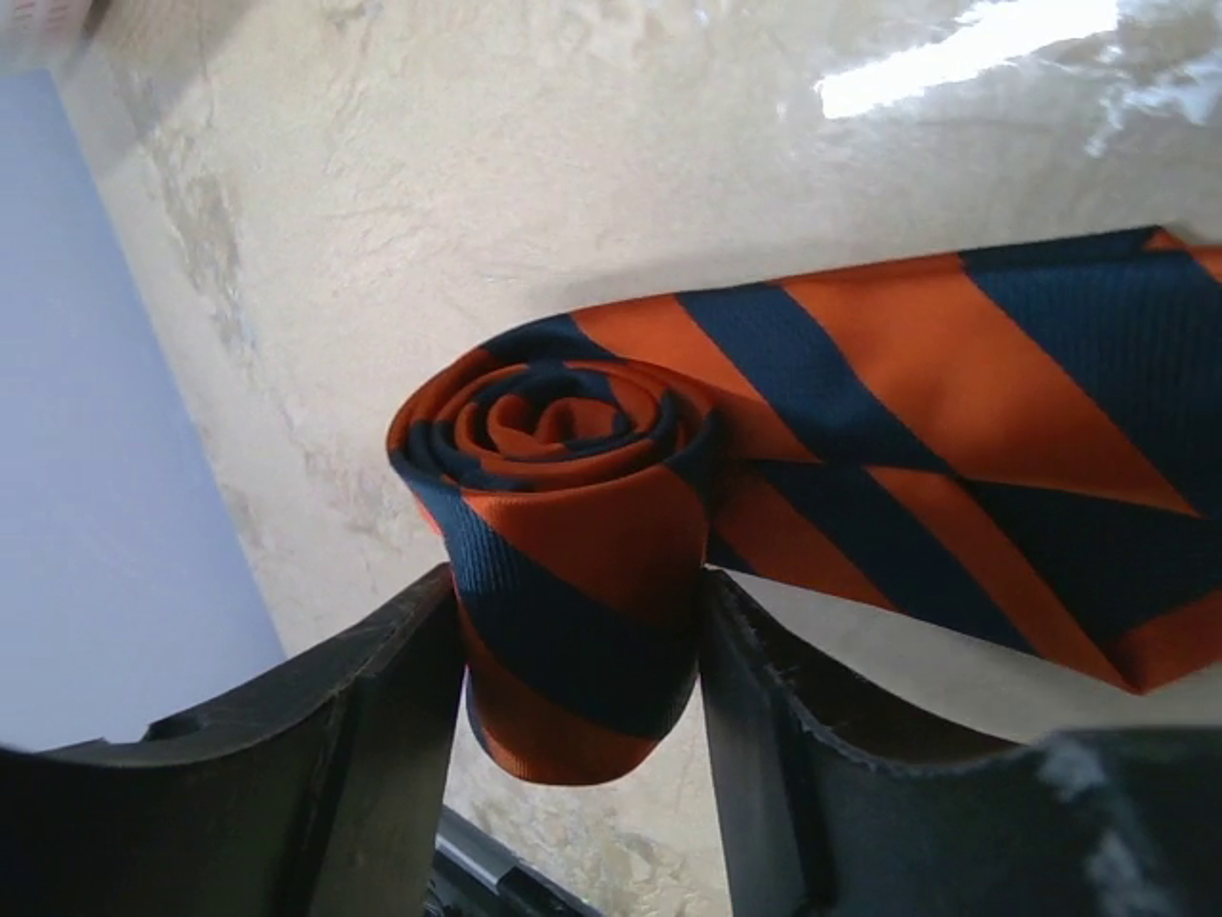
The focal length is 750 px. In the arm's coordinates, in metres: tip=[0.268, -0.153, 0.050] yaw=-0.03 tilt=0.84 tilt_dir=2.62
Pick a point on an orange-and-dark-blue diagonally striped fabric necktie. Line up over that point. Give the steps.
Orange-and-dark-blue diagonally striped fabric necktie: at (969, 444)
Where the gripper would land: (706, 513)
Offset right in the image ≈ 0.058 m
Offset up in the image ≈ 0.043 m
Image right, in the arm's axes = (cos(yaw), sin(yaw)) = (cos(-0.03), sin(-0.03)) = (1.000, -0.030)
Image up, in the arm's axes = (-sin(yaw), cos(yaw)) = (0.030, 1.000)
Move = offset right · image right + offset up · image up = 0.058 · (1.000, -0.030) + 0.043 · (0.030, 1.000) = (0.059, 0.041) m
Goal = tip + move = (0.268, -0.153) + (0.059, 0.041) = (0.327, -0.112) m
Distance to move = √(0.059² + 0.041²) = 0.072 m
Lined up already (within 0.02 m)? 0.072 ≥ 0.02, so no
